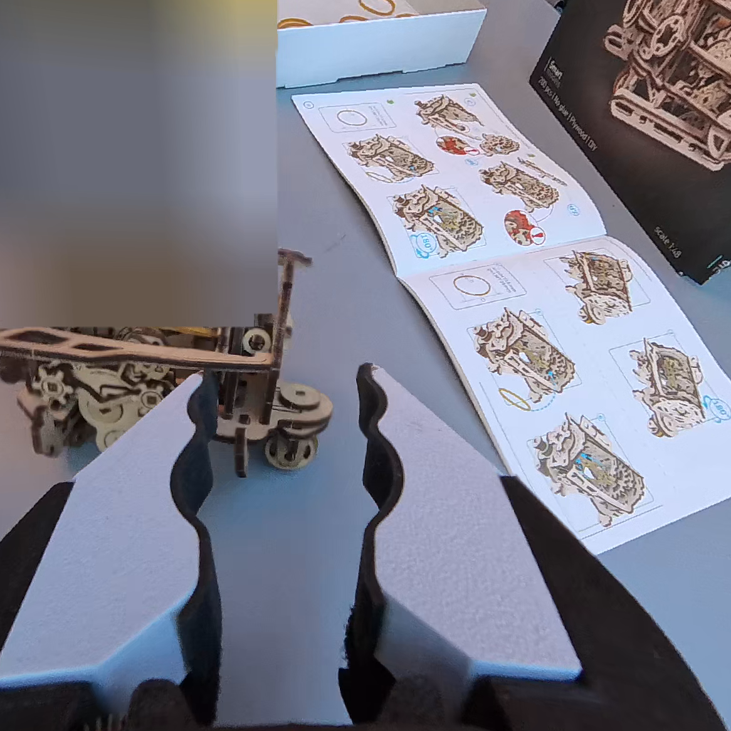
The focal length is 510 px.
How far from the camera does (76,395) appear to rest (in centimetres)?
14.5

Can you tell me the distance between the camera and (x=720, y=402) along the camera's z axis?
0.898ft

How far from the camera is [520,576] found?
0.248 ft

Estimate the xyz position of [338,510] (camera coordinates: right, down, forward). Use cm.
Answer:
(-1.1, 5.7, 19.0)

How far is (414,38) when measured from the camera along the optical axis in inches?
14.25

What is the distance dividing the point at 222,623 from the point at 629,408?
207 mm

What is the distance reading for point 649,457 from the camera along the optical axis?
24.4 cm

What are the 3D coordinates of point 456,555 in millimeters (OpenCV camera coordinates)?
(14, 30, 78)

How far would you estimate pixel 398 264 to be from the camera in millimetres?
268

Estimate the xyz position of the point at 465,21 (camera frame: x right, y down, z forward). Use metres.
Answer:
(0.062, -0.226, 0.375)

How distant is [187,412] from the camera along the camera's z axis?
0.353ft

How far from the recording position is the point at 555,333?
266 mm

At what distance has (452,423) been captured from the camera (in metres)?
0.23

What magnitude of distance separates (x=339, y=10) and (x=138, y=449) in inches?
16.47
